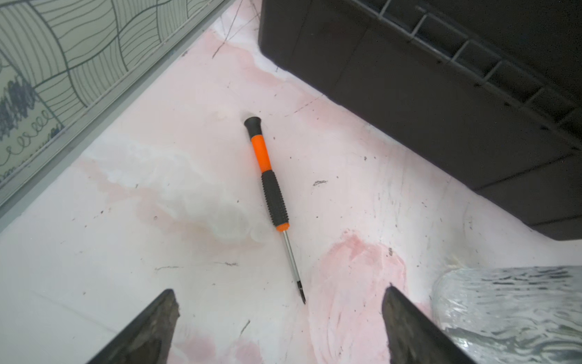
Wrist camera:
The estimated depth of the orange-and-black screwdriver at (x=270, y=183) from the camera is 189 mm.
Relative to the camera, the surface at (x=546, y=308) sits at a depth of 142 mm.
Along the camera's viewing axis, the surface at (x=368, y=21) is 174 mm out.
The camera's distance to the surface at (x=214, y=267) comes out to 166 mm.
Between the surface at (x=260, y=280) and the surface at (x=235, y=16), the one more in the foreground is the surface at (x=260, y=280).
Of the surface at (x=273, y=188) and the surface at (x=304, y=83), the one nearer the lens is the surface at (x=273, y=188).
